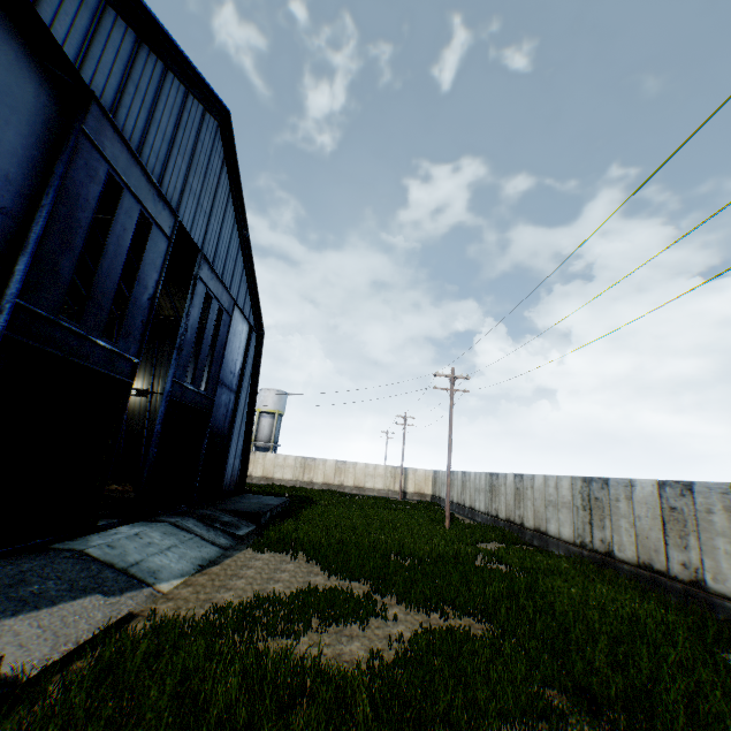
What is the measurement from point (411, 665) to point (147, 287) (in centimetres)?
1228

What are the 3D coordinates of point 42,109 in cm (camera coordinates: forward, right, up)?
(829, -729, 575)

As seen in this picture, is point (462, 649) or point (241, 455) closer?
point (462, 649)

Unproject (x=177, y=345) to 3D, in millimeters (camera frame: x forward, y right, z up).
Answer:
(14354, -7325, 754)

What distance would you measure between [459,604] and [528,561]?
6436 mm

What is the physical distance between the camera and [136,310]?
37.5 feet

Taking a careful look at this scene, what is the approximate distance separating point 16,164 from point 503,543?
23.8m

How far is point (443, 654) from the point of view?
6499 mm

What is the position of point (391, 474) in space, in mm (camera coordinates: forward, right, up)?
(44665, 3192, -13294)

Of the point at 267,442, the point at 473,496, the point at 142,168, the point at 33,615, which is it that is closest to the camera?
the point at 33,615

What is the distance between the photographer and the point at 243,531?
49.5 ft

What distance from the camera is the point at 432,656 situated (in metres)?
6.31

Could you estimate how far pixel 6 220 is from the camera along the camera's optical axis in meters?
7.76

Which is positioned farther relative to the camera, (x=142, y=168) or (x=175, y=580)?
(x=142, y=168)

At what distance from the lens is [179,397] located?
1478cm

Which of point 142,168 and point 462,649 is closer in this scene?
point 462,649

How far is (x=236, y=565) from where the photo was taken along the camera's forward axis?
11.1 m

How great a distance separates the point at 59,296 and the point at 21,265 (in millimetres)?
1077

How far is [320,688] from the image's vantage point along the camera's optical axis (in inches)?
185

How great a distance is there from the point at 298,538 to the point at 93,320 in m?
10.4

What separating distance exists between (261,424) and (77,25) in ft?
154

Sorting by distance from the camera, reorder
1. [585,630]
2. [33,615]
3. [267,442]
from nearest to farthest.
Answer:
[33,615] → [585,630] → [267,442]

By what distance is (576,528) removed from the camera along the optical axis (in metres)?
16.2
